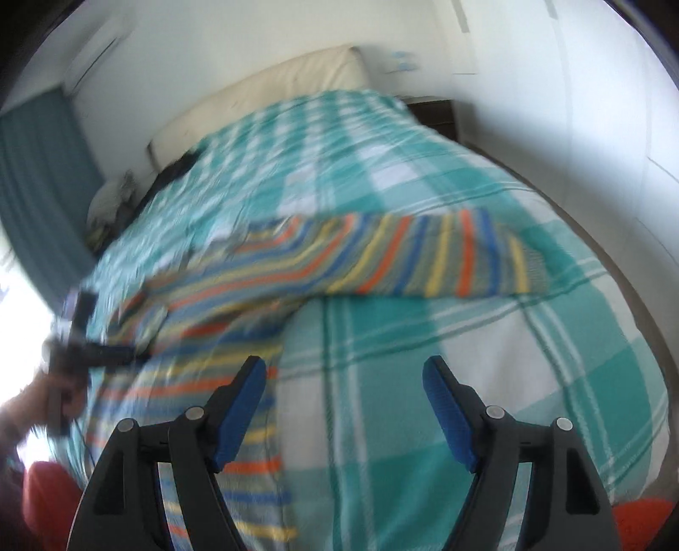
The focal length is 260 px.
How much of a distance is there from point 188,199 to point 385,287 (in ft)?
3.633

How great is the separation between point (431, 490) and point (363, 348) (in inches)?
5.06

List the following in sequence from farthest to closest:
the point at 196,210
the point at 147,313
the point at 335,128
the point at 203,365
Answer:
the point at 335,128 → the point at 196,210 → the point at 147,313 → the point at 203,365

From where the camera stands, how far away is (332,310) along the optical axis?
261 mm

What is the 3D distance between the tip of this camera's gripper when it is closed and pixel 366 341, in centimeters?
9.4

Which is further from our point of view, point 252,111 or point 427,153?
point 252,111

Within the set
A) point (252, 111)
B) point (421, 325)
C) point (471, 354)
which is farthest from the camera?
point (252, 111)

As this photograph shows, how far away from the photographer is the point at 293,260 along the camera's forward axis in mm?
331

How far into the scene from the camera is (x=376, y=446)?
158mm

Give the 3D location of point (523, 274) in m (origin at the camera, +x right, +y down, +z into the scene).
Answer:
(0.174, -0.016, 0.206)

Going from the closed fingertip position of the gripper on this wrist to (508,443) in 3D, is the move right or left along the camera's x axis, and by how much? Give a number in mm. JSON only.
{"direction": "right", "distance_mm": 46}

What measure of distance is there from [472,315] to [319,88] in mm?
1679

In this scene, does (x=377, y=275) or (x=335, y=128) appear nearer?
(x=377, y=275)

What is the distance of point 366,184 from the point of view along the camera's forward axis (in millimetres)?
417

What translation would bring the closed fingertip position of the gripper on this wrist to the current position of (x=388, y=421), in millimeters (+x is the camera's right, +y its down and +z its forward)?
(32, 57, 39)

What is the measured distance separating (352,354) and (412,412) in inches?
2.83

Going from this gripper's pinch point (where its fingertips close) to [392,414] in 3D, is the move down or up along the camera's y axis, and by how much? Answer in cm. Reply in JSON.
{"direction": "down", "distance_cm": 5.2}

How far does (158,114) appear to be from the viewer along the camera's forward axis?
1320 mm

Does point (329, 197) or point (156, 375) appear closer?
point (156, 375)

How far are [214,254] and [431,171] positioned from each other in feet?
1.315

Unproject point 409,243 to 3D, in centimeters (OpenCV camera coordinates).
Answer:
(7.5, -5.4, 28.3)

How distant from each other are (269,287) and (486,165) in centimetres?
39.6

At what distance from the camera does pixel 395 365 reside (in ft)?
0.645

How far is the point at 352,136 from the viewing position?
0.772 meters

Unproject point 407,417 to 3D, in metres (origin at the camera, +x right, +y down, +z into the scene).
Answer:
(0.046, 0.090, 0.166)

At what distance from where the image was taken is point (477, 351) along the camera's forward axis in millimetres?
179

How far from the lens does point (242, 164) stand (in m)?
1.071
